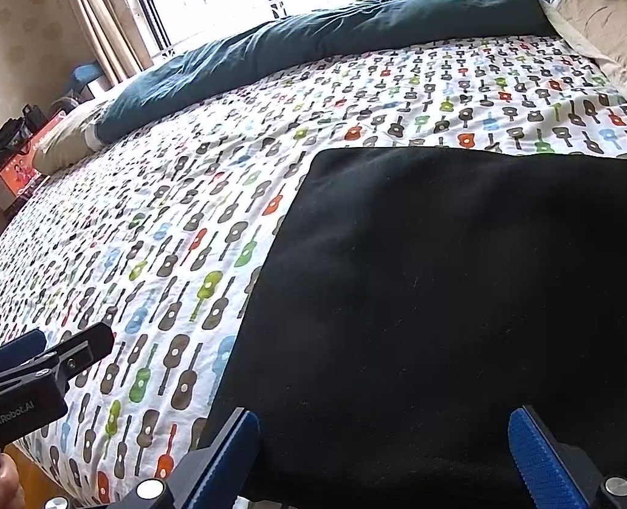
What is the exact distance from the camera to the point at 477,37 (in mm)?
623

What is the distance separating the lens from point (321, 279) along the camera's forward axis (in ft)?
0.571

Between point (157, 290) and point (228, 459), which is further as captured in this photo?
point (157, 290)

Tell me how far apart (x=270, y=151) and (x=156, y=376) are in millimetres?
300

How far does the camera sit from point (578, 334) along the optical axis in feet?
0.376

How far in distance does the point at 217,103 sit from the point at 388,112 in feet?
1.570

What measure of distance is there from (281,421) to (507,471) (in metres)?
0.087

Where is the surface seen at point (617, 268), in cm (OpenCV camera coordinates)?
(13.2, 0.1, 12.4)

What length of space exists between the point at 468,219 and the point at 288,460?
0.136 metres

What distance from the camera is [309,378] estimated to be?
0.142m

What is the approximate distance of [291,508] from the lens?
0.507 feet

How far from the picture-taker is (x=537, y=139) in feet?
0.981

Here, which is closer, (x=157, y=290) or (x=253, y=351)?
(x=253, y=351)

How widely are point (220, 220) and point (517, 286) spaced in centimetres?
29.6

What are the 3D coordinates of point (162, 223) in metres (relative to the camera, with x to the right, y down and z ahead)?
(-0.181, -0.042, 0.420)

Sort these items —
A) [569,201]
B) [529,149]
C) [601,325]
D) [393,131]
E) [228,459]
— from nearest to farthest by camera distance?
1. [228,459]
2. [601,325]
3. [569,201]
4. [529,149]
5. [393,131]

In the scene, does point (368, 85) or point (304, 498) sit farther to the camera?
point (368, 85)

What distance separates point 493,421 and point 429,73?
0.552m

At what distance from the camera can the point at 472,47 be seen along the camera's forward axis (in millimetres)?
581

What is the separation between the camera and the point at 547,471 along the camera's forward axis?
67 millimetres

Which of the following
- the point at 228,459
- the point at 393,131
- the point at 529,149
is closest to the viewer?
the point at 228,459

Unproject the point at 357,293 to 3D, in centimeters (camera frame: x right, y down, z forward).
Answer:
(1.9, 1.7, 16.2)

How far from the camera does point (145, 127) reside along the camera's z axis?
904mm
